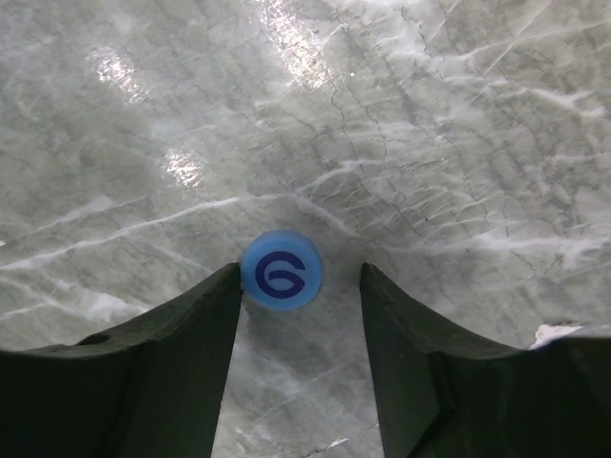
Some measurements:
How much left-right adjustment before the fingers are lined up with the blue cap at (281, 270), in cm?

0.7 cm left to line up with the blue cap at (281, 270).

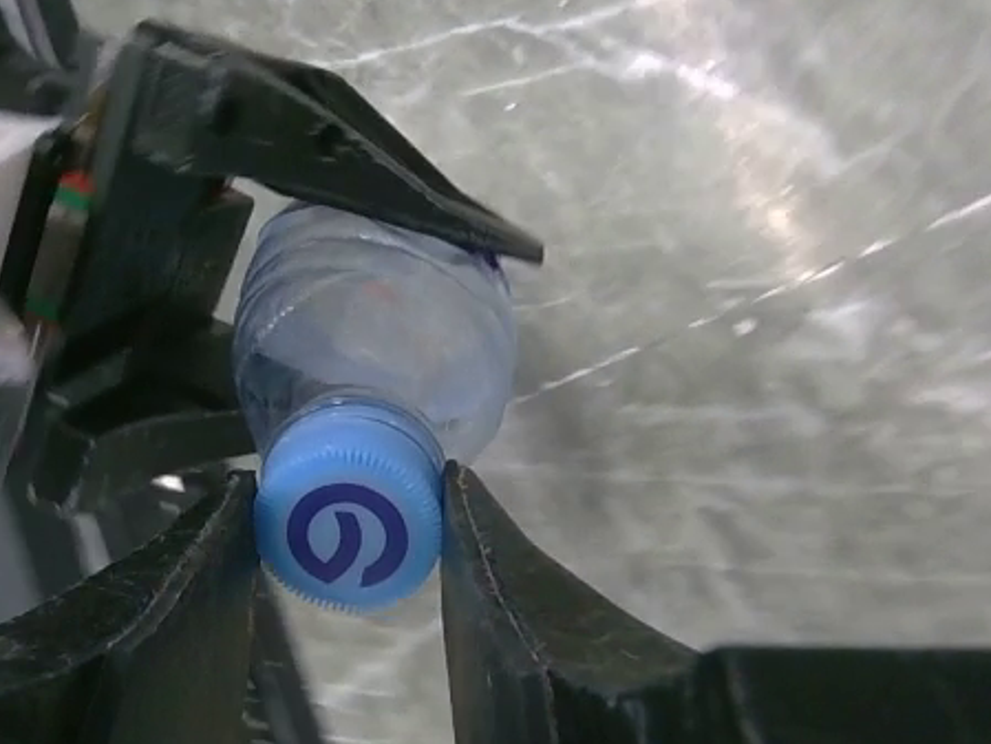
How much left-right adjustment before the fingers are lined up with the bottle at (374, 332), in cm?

0.4 cm right to line up with the bottle at (374, 332).

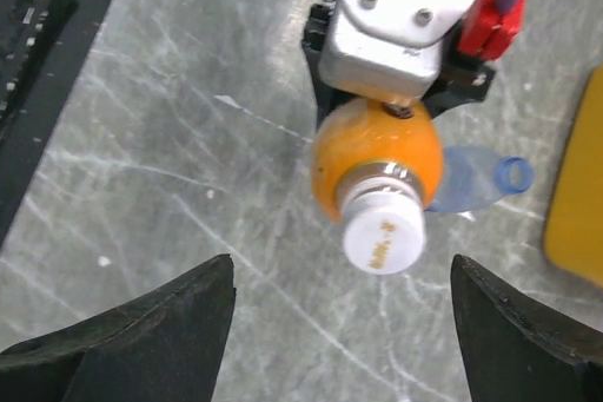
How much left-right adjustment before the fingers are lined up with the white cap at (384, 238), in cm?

1.5 cm right to line up with the white cap at (384, 238).

